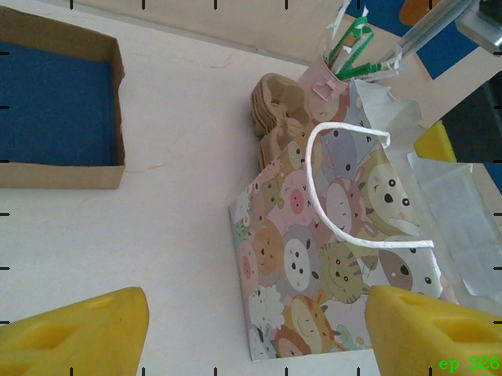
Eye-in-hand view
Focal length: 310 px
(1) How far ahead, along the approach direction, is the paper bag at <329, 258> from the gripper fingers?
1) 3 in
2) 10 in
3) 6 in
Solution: 3
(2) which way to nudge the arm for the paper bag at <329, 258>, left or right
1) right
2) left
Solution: 1
